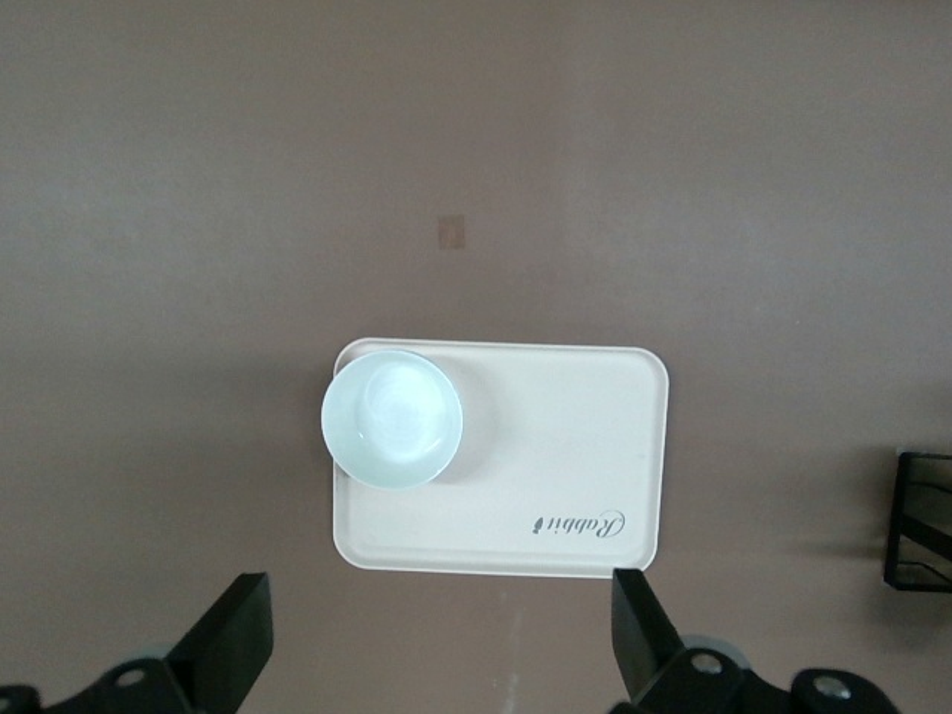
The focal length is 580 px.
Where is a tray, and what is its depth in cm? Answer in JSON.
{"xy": [551, 487], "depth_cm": 54.5}
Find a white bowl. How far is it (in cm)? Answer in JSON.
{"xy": [391, 412], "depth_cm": 52.7}
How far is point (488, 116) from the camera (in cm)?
51.2
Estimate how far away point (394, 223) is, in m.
0.523
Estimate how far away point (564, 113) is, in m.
0.510
